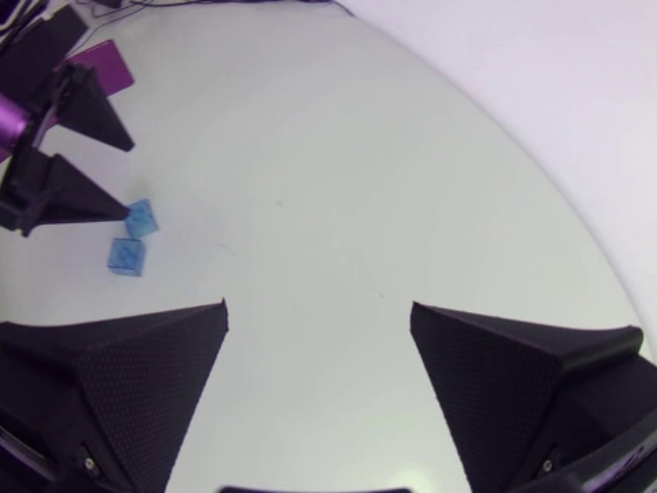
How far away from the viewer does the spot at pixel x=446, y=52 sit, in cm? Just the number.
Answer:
53.6
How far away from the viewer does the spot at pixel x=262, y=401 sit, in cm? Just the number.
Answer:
24.4
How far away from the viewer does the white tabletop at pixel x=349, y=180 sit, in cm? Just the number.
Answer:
37.4
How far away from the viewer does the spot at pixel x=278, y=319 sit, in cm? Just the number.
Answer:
28.1
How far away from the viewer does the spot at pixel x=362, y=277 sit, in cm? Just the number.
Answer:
31.8
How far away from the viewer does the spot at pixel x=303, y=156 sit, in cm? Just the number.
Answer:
37.5
